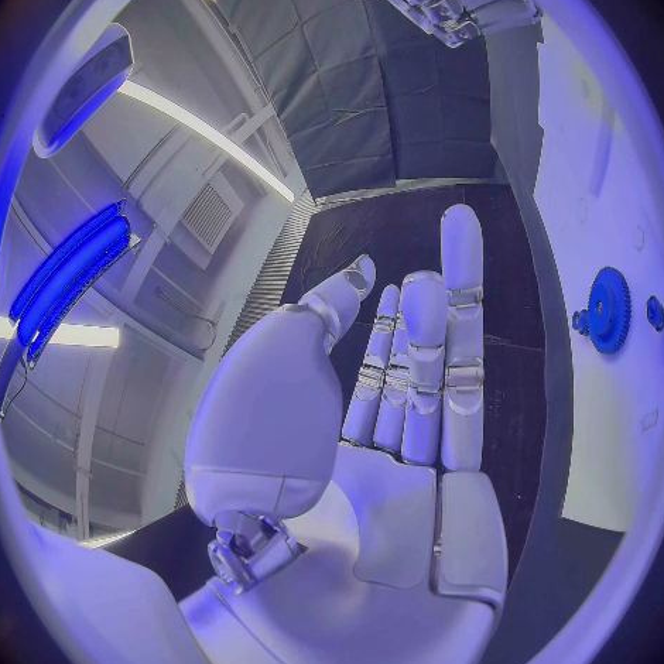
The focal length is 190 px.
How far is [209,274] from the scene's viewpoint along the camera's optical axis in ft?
4.670

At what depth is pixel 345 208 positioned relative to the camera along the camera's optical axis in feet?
3.927

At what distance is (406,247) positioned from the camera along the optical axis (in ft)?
2.864

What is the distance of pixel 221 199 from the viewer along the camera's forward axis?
137.7cm

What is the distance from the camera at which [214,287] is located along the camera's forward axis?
4.787 feet

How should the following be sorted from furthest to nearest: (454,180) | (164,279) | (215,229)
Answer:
(215,229), (164,279), (454,180)

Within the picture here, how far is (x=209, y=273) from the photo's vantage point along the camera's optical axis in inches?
56.03

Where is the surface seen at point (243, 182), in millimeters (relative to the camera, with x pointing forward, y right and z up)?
(1531, -854, 1153)

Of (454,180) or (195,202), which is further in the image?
(195,202)

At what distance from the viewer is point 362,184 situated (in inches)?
44.96

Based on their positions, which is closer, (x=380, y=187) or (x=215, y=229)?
(x=380, y=187)

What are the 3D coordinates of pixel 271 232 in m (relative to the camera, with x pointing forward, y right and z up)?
(1.744, -0.591, 0.786)

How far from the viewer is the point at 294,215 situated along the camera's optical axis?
1478mm

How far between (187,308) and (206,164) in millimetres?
956

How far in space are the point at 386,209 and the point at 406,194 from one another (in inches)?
6.47

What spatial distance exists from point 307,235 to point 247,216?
827 millimetres

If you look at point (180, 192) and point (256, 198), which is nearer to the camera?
point (180, 192)

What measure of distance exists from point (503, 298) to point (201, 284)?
1981 millimetres

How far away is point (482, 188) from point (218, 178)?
197.2 cm

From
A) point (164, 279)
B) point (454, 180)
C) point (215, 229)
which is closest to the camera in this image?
point (454, 180)

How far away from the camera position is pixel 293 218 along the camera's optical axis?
1466 millimetres

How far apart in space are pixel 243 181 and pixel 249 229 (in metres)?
0.398

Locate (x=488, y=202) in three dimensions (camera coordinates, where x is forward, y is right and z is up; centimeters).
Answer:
(76.0, 86.0, 57.8)
